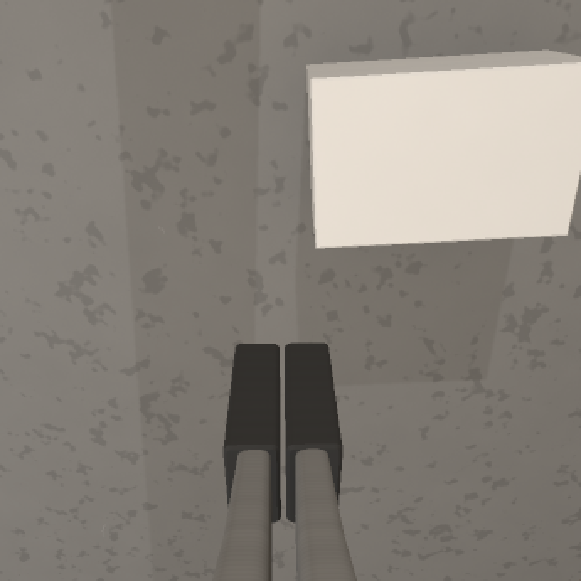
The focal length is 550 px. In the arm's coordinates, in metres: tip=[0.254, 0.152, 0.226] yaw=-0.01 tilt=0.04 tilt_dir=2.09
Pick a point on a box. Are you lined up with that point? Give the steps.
Box: pixel (448, 147)
Going straight down, the gripper lands at: (286, 162)
Error right in the image: about 0.057 m
Error up in the image: about 0.017 m
Image right, in the arm's axes = (cos(yaw), sin(yaw)) = (cos(-0.01), sin(-0.01)) = (1.000, -0.010)
Image up, in the arm's axes = (-sin(yaw), cos(yaw)) = (0.010, 1.000)
Move = error right * image right + error up * image up = 0.057 * (1.000, -0.010) + 0.017 * (0.010, 1.000) = (0.057, 0.016) m
Goal = tip + move = (0.254, 0.152) + (0.057, 0.016) = (0.311, 0.168) m
Length of the move = sqrt(0.057^2 + 0.016^2) = 0.059 m
Lined up (within 0.02 m)? 0.059 >= 0.02, so no
